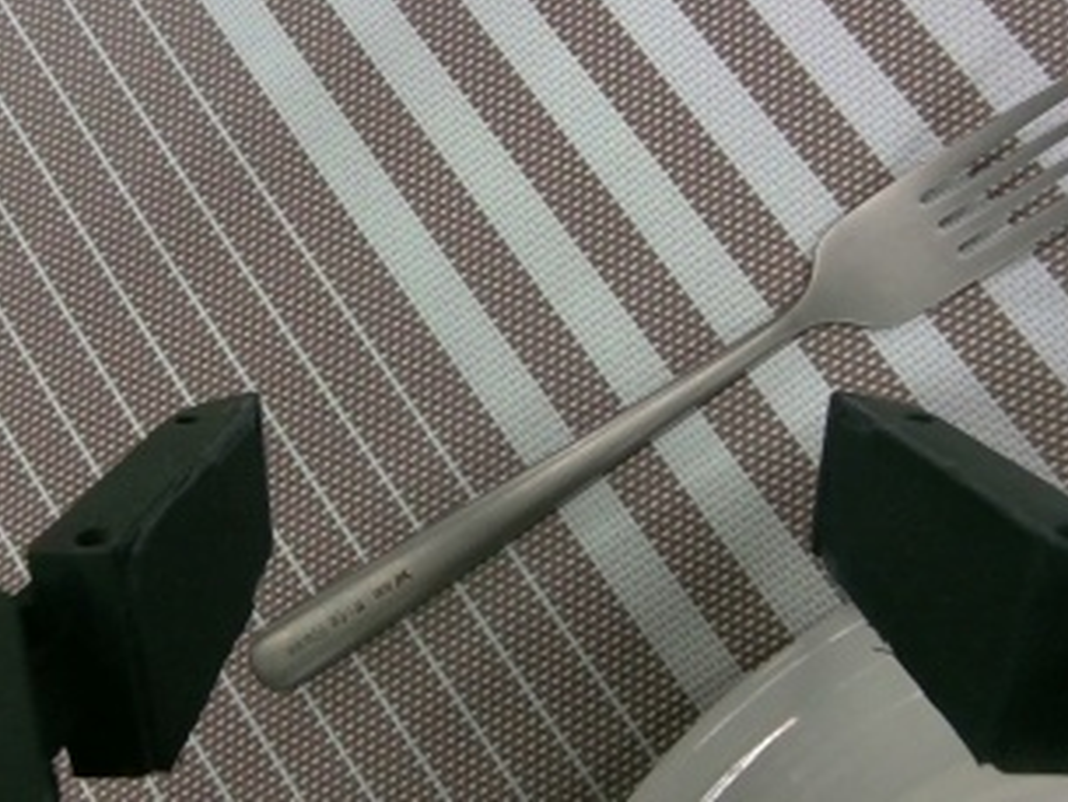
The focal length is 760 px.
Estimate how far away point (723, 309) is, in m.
0.151
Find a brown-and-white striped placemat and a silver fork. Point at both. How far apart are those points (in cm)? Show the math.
Brown-and-white striped placemat: at (414, 197), depth ≈ 16.0 cm
Silver fork: at (933, 232), depth ≈ 14.6 cm
Gap across the image ≈ 10.2 cm
Depth gap = 16.0 - 14.6 = 1.4 cm
Distance = √(gap across the image² + depth gap²) = √(10.2² + 1.4²) = 10.3 cm
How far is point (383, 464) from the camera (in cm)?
15.5
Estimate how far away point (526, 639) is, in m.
0.149
